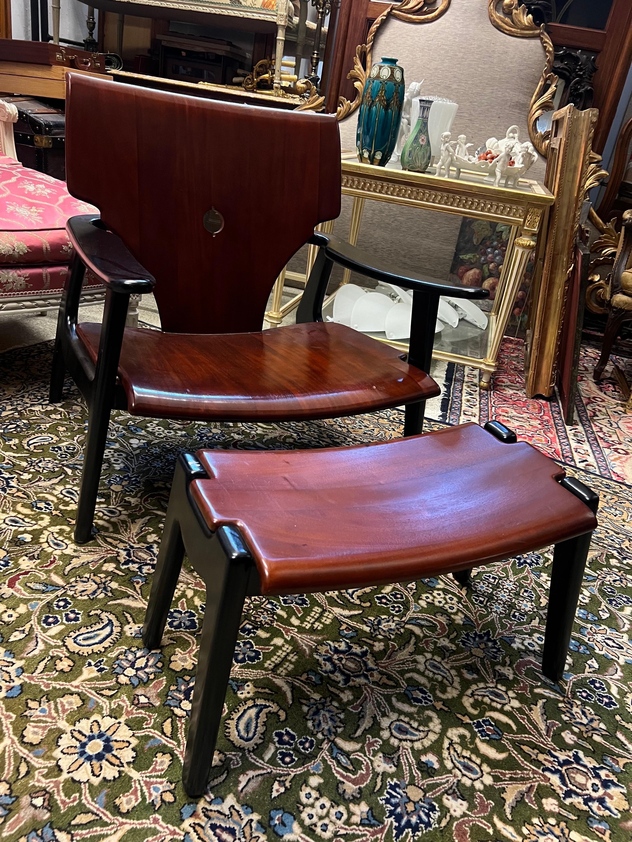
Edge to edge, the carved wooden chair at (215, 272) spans 0.71 meters.
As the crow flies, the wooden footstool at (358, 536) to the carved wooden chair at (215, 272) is 0.77 meters.
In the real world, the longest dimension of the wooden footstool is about 0.66 meters.
